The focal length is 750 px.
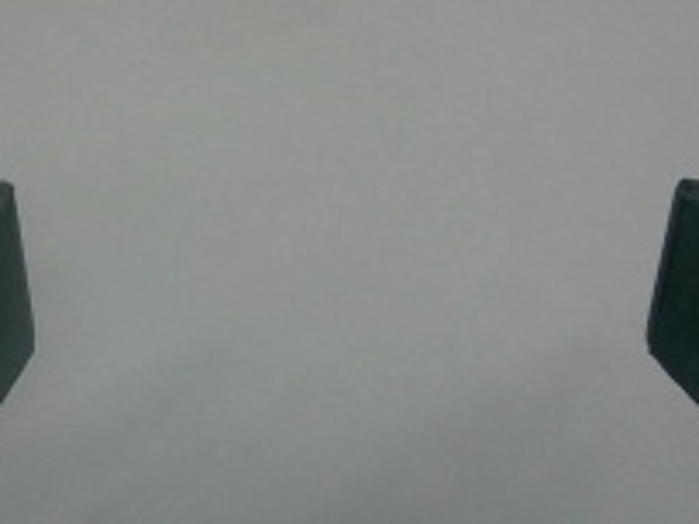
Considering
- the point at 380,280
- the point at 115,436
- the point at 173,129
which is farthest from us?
the point at 173,129

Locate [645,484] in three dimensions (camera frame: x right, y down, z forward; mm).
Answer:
(56, 43, 149)

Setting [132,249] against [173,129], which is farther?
[173,129]

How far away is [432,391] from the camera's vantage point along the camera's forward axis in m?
0.16

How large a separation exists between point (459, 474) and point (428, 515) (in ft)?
0.04

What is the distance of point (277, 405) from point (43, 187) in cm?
10.6

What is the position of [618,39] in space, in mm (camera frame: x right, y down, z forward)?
(96, -80, 275)

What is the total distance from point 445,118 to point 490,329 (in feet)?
0.28

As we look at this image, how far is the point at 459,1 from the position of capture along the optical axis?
0.977ft

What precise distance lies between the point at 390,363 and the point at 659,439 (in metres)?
0.06

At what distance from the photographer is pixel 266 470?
5.89 inches

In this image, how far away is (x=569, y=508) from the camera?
145 millimetres

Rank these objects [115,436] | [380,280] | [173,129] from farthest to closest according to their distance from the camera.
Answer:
[173,129] > [380,280] > [115,436]

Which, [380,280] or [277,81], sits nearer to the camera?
[380,280]

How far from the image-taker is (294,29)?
28.4 centimetres

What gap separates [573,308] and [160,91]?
15.4cm

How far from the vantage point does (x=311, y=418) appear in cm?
15.8

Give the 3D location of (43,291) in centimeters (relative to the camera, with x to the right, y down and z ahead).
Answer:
(-7.8, 0.8, 18.5)

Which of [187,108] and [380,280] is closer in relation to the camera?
[380,280]

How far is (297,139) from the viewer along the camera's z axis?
0.23 metres

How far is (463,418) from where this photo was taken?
6.25 inches

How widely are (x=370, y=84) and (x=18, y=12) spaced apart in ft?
0.52

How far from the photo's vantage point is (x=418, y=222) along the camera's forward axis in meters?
0.20
